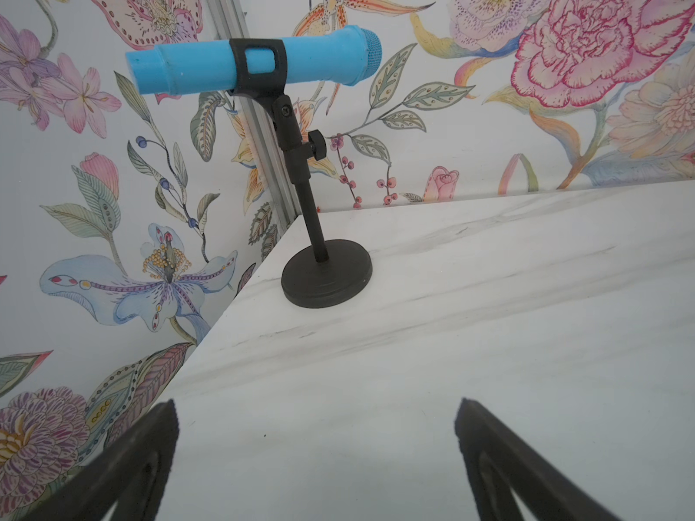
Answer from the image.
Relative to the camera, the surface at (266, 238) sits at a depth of 0.526 m.
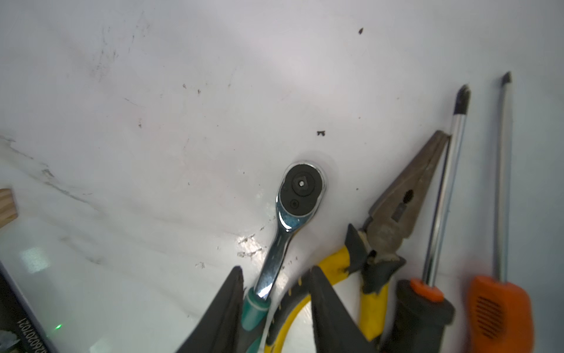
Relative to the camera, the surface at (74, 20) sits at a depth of 0.177 m.
